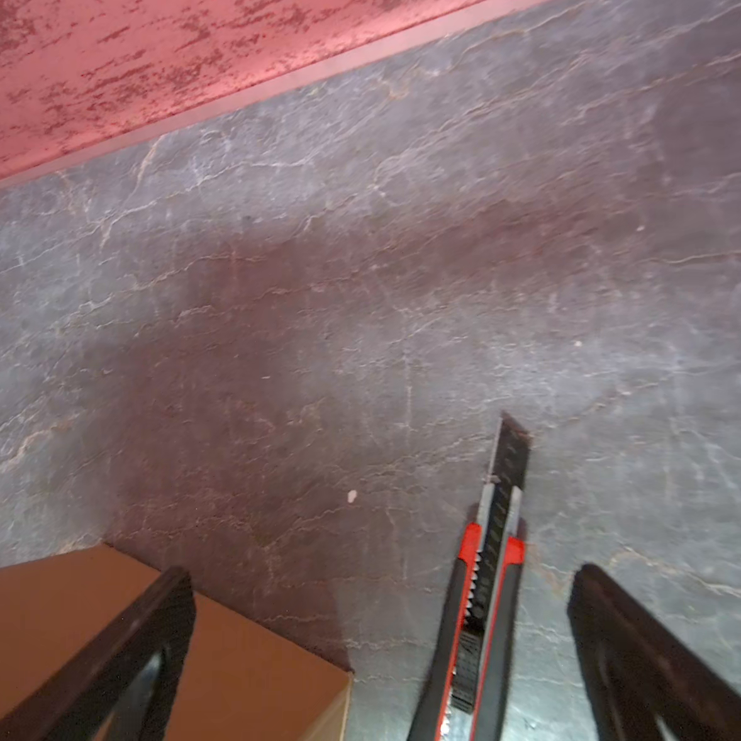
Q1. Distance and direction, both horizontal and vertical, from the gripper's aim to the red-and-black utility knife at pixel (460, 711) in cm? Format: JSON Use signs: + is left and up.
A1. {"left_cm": -4.2, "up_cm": -14.4}

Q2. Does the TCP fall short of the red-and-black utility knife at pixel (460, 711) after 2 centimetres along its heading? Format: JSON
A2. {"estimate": true}

